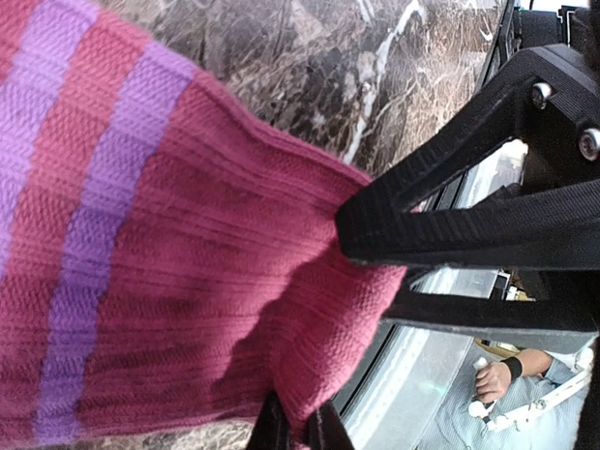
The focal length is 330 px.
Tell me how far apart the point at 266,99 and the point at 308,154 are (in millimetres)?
19

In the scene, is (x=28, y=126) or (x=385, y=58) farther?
(x=385, y=58)

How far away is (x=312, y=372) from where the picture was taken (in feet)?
0.249

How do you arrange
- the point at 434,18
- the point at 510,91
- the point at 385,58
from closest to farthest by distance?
the point at 510,91 < the point at 385,58 < the point at 434,18

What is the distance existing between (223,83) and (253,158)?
1.9 centimetres

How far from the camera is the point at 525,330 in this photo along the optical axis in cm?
7.6

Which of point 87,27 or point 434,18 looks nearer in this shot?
point 87,27

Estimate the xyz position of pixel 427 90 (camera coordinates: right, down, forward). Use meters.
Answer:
(0.066, -0.069, 0.154)

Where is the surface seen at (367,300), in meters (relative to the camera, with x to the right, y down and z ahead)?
(0.017, 0.019, 0.081)

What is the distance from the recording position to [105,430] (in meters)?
0.059

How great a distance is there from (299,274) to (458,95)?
0.591 feet

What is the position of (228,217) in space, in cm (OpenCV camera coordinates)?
(-1.6, -0.2, 7.4)

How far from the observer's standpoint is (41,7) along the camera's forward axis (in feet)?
0.111

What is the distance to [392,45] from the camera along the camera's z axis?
12.1cm

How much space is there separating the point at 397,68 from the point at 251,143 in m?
0.090

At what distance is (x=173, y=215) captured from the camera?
0.210 ft

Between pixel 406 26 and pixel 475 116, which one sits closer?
pixel 475 116

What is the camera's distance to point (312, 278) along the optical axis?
87 millimetres

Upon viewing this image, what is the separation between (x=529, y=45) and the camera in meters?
0.304

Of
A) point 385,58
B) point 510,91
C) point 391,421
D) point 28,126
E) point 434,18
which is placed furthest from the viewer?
point 391,421

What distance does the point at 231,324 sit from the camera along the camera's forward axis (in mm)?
81

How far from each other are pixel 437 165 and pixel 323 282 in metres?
0.041

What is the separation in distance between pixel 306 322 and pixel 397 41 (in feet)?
0.388
